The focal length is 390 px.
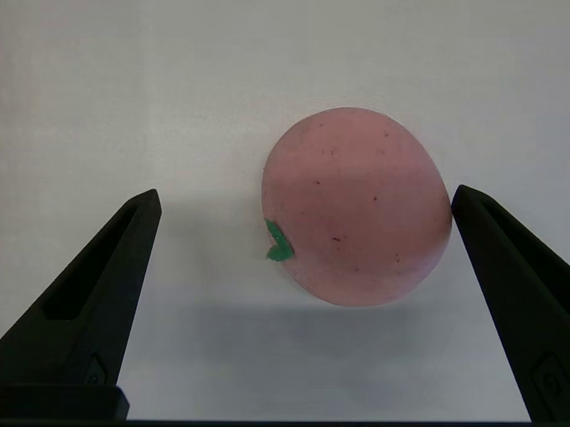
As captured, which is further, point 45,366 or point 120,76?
point 120,76

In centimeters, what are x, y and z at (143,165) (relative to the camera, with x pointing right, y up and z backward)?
(-7.0, 2.4, -18.3)

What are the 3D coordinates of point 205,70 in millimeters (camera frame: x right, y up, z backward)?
(-40, 72, -189)

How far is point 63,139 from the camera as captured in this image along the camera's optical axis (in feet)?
0.569

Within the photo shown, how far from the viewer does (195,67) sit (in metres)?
0.188

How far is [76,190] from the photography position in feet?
0.577

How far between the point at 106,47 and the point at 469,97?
7.49 inches

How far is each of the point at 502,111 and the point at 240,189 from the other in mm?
148

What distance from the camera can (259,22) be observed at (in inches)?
7.66

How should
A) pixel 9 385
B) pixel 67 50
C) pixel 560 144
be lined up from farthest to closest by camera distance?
pixel 560 144, pixel 67 50, pixel 9 385

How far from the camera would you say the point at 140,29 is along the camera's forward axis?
18.1cm

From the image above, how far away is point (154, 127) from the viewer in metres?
0.184

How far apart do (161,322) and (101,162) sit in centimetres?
8.6

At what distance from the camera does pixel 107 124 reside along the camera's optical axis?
0.586 ft

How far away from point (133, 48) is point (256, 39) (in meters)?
0.062

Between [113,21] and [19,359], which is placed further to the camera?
[113,21]

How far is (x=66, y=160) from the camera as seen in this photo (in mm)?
174

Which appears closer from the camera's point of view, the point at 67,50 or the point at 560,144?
the point at 67,50

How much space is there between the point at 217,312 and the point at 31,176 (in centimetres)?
11.5

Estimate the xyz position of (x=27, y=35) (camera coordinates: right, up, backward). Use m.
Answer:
(-0.124, 0.087, -0.167)

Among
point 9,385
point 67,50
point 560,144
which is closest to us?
point 9,385

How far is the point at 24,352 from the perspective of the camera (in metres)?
0.062

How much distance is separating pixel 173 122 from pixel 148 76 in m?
0.026
